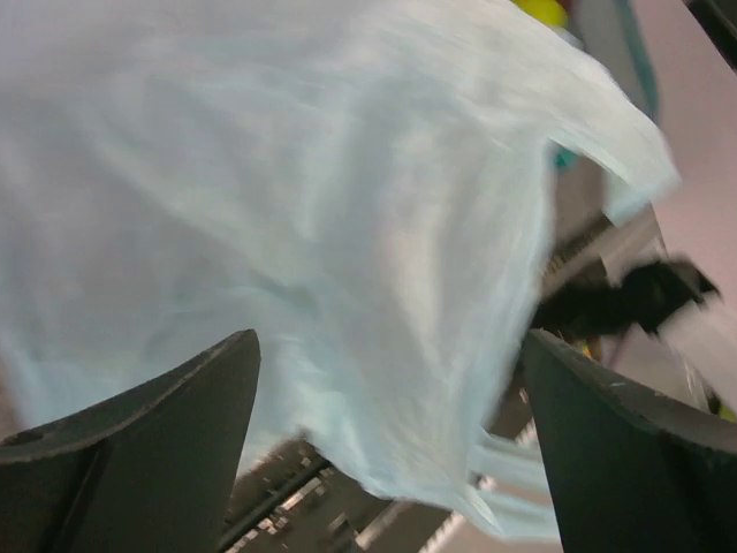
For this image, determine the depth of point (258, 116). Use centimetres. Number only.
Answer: 19.5
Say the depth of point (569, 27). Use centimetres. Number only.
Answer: 60.3
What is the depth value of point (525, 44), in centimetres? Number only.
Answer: 23.7
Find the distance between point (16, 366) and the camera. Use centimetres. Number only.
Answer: 27.3
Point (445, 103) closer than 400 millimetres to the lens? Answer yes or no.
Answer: Yes.
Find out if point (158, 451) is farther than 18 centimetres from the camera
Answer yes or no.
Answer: No.
